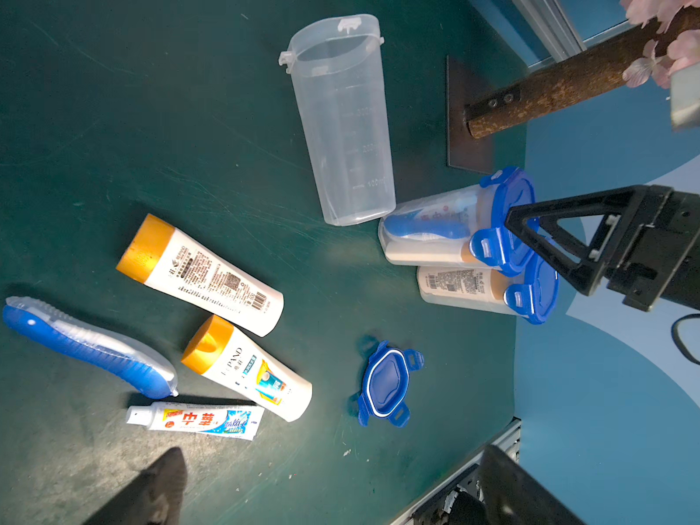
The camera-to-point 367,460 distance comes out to 360 mm.
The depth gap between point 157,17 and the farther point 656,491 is 325 mm.
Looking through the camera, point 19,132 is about 162 mm away.
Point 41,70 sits 169 mm from the camera.
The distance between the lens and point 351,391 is 339 mm.
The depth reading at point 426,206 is 322 mm.
